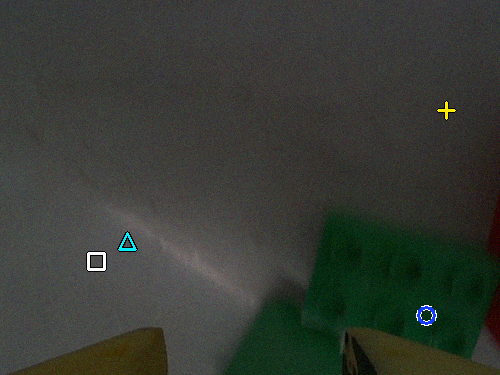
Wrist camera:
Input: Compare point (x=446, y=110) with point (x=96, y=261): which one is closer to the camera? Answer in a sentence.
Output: Measured from the camera, the closer of point (x=446, y=110) and point (x=96, y=261) is point (x=446, y=110).
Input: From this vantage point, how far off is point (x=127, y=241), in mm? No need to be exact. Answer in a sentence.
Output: Seen from the camera, point (x=127, y=241) lies at a depth of 155 mm.
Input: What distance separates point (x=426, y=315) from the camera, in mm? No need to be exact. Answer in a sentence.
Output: The distance between the camera and point (x=426, y=315) comes out to 118 mm.
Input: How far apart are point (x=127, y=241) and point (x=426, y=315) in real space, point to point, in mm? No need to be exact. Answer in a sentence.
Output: Point (x=127, y=241) and point (x=426, y=315) sit about 100 mm from each other.
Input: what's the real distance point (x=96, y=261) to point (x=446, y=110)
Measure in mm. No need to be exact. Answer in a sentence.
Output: The distance from point (x=96, y=261) to point (x=446, y=110) is 128 mm.
